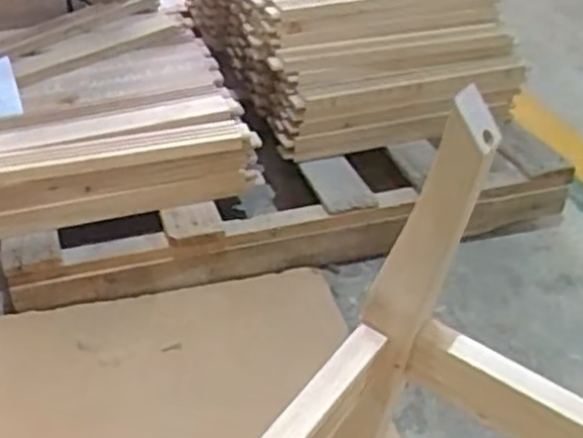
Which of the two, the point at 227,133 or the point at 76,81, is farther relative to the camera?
the point at 76,81

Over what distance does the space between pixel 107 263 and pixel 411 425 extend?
0.526m

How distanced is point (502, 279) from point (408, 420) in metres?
0.345

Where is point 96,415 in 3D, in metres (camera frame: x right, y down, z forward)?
(-0.284, 0.288, 1.038)

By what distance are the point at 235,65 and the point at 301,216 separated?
477mm

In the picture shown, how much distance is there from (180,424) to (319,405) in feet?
1.849

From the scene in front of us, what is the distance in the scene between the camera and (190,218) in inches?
47.50

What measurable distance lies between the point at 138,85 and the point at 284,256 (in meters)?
0.415

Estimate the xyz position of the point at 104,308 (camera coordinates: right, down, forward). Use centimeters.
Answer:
(-30.2, 14.5, 115.5)

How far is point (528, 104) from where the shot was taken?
5.002ft

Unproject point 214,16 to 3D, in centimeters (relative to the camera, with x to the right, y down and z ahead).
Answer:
(-17.8, -46.6, 168.2)

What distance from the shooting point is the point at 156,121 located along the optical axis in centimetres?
119.7

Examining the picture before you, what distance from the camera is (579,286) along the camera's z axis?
4.206ft

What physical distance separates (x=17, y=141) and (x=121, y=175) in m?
0.178

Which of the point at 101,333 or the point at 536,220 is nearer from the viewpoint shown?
the point at 101,333

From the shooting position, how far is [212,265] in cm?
121.0

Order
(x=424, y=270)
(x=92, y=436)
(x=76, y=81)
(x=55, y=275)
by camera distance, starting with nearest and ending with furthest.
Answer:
(x=424, y=270)
(x=92, y=436)
(x=55, y=275)
(x=76, y=81)

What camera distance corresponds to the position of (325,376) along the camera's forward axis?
546 millimetres

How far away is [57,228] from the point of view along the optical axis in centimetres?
116.9

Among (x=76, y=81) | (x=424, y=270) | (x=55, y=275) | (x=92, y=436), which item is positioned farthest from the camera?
(x=76, y=81)

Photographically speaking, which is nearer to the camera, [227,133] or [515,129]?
[227,133]

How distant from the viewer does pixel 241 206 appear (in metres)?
1.487

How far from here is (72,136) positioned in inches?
45.73
